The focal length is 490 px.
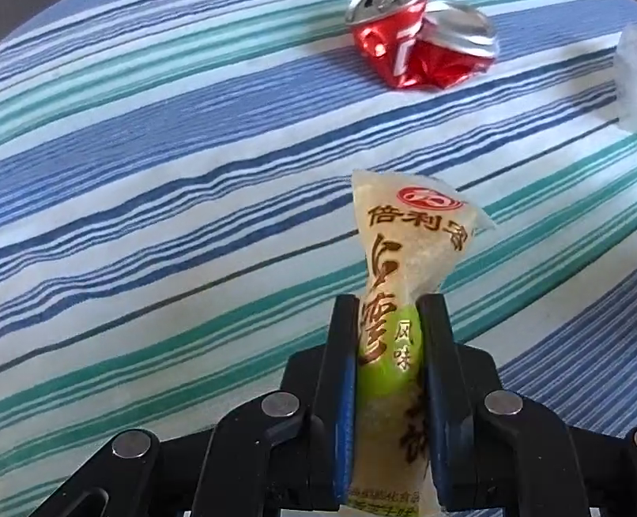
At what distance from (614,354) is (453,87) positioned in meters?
0.16

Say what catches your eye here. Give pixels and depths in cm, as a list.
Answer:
- snack packet [403,295]: 10.9 cm
- counter [114,216]: 19.3 cm

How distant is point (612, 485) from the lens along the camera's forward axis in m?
0.06

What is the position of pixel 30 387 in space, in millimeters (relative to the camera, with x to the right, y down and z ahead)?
(-105, 50, 151)

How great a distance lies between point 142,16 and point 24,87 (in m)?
0.09

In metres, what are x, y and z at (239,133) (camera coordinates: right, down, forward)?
(-0.037, -0.057, 0.218)

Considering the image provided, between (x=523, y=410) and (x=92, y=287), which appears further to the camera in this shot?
(x=92, y=287)

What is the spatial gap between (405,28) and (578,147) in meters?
0.11

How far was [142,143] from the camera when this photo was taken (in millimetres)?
216

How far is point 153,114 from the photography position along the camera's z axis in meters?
0.23

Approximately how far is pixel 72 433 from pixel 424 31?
240 millimetres

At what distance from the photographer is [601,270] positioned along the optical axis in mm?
173

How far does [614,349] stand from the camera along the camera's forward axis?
6.06 inches

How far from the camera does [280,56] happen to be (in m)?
0.26

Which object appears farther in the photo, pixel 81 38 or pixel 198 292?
pixel 81 38

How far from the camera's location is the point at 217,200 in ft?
0.65

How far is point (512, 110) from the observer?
228 millimetres

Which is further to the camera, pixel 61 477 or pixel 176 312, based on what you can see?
pixel 176 312
